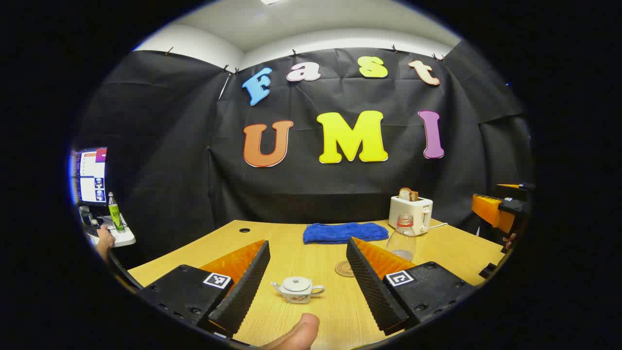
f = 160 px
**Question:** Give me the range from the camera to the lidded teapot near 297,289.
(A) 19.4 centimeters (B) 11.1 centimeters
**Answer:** A

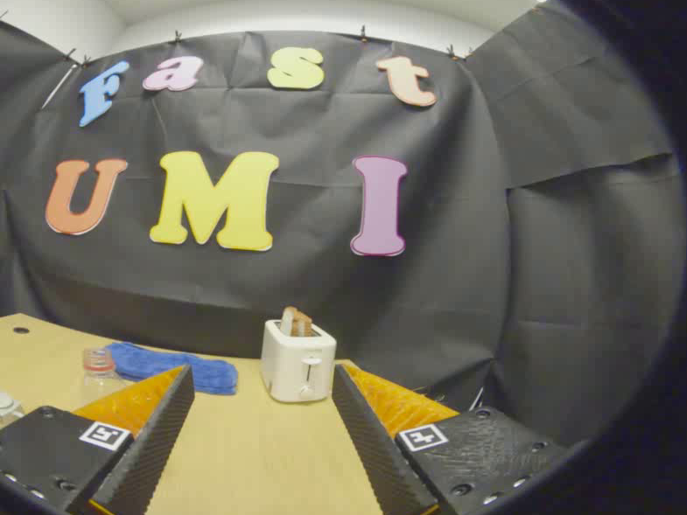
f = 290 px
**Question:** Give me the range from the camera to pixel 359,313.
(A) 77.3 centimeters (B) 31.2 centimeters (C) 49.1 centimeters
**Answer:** A

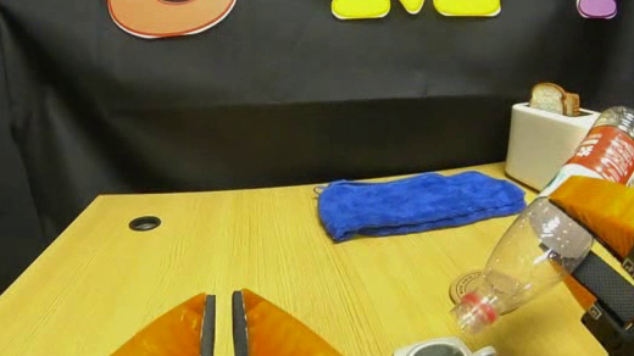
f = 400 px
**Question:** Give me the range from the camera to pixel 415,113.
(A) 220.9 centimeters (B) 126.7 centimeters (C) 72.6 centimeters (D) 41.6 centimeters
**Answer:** C

